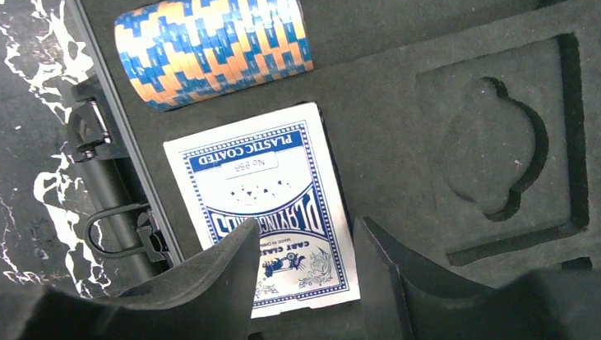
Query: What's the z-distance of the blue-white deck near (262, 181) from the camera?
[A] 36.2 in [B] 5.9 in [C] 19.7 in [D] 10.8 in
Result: B
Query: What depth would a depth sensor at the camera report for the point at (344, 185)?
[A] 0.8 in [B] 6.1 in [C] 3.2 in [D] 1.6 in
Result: B
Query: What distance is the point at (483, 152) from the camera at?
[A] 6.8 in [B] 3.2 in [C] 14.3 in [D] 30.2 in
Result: A
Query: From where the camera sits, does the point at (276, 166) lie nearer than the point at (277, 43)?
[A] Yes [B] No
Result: B
